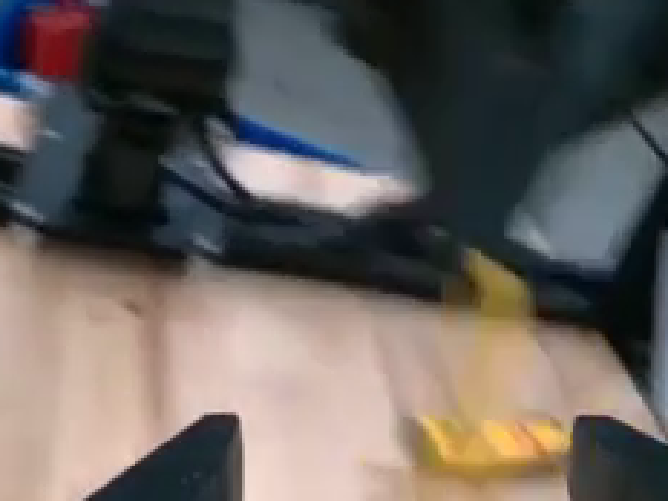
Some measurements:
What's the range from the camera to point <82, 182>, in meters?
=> 0.574 m
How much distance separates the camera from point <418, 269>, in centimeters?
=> 64.6 cm
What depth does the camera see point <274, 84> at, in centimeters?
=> 321.6 cm
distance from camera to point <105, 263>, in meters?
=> 0.567 m
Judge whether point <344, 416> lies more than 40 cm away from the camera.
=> Yes
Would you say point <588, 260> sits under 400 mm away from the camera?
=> No
